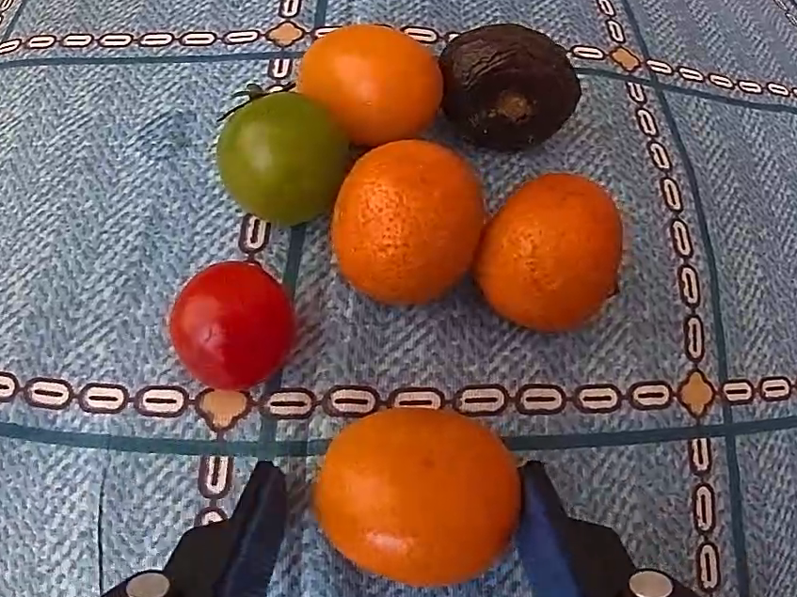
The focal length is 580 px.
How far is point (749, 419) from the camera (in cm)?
14.4
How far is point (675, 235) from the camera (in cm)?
16.2
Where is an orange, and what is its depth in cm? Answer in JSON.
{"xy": [416, 497], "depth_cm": 10.4}
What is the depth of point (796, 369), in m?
0.15
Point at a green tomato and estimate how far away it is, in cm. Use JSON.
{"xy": [281, 170], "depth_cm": 13.3}
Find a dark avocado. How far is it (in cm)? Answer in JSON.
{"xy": [510, 86], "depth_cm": 14.9}
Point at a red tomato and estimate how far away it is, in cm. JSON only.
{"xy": [232, 323], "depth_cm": 12.1}
